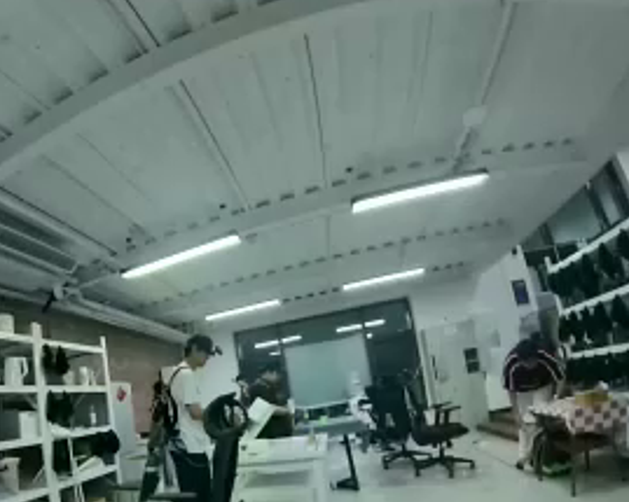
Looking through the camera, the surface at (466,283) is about 22.0 feet away.
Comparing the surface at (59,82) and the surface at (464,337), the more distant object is the surface at (464,337).
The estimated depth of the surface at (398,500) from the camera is 9.4 feet.
